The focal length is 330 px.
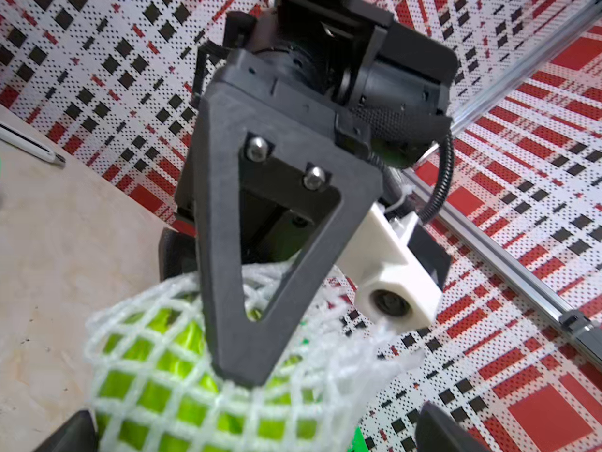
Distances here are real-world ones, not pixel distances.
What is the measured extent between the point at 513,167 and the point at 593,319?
0.311 metres

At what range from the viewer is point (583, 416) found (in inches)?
20.48

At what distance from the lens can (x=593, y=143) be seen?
703 millimetres

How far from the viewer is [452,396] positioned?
1.999 ft

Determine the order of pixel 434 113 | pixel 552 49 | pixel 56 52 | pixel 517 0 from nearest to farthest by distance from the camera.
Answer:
pixel 434 113, pixel 56 52, pixel 517 0, pixel 552 49

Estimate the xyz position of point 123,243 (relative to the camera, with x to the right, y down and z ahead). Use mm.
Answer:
(-273, 25, 461)

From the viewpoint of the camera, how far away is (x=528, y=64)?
83.5cm

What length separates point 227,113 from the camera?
96 millimetres

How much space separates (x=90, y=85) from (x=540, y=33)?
939mm

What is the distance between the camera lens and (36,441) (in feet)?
0.701

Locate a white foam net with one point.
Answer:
(208,414)

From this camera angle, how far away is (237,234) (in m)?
0.089

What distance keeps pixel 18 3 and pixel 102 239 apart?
0.334 metres

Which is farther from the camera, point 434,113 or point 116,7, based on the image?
point 116,7

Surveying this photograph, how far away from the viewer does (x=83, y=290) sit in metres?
0.340

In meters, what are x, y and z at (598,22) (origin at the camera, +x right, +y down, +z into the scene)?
(0.617, -0.396, 0.824)

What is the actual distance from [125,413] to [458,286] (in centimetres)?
71.8

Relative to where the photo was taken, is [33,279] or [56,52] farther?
[56,52]
